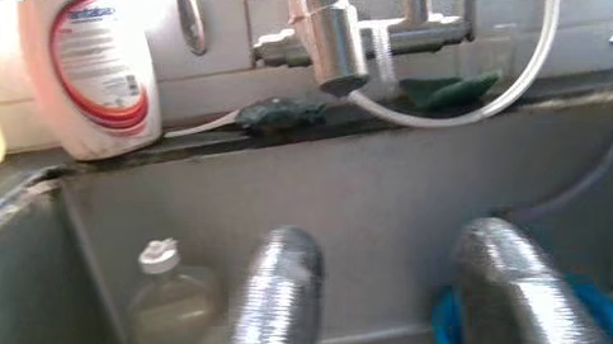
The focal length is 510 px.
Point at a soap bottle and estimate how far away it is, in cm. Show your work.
Pixel: (86, 56)
Endpoints: (23, 54), (130, 21)
Size in pixels = √((130 - 23)² + (54 - 21)²) = 112 px
Actual size ≈ 8.3 cm
Depth = focal length · actual size / size in pixels = 510 · 8.3 / 112 = 37.8 cm
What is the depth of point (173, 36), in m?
0.45
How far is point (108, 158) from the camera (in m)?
0.43
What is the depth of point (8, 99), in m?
0.45
